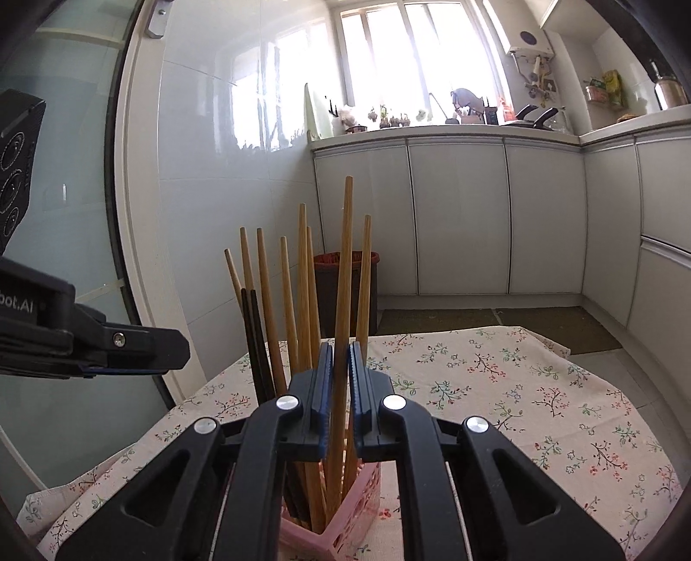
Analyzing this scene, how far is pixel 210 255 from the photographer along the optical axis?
0.55 meters

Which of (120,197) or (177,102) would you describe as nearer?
(120,197)

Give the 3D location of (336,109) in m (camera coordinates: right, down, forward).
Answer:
(-0.025, -1.018, 1.291)

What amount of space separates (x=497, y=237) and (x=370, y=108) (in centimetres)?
117.1

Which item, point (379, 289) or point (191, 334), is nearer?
point (191, 334)

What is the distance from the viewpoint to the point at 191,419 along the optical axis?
0.893 ft

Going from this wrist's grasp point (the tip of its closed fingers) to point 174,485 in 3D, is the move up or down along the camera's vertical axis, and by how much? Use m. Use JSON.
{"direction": "down", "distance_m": 0.016}

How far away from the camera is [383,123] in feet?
4.64

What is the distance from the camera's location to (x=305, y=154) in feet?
3.22

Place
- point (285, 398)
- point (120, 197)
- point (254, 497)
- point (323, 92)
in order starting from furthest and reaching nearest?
point (323, 92)
point (120, 197)
point (285, 398)
point (254, 497)

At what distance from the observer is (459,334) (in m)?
0.38

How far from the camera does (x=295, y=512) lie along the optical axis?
0.12 metres

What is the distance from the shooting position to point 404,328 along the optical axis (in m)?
1.00

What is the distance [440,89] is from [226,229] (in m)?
1.61

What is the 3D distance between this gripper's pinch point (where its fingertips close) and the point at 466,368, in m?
0.26

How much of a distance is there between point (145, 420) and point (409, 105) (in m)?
1.88

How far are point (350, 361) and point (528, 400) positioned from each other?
273 mm

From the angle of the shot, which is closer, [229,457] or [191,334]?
[229,457]

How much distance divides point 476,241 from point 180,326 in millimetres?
1010

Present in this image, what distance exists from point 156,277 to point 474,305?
1.12 meters

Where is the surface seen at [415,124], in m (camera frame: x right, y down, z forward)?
(0.462, -1.002, 1.380)

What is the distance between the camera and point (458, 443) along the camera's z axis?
0.204ft

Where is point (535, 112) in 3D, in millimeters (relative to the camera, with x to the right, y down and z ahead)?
(981, -871, 844)

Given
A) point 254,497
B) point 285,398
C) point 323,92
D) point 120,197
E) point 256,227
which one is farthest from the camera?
point 323,92

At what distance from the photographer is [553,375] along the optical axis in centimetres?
25.4

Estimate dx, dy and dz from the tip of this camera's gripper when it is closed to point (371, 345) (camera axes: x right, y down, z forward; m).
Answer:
(0.047, 0.055, 0.272)

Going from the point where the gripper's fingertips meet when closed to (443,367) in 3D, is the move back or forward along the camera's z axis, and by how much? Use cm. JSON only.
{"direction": "forward", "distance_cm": 19.5}
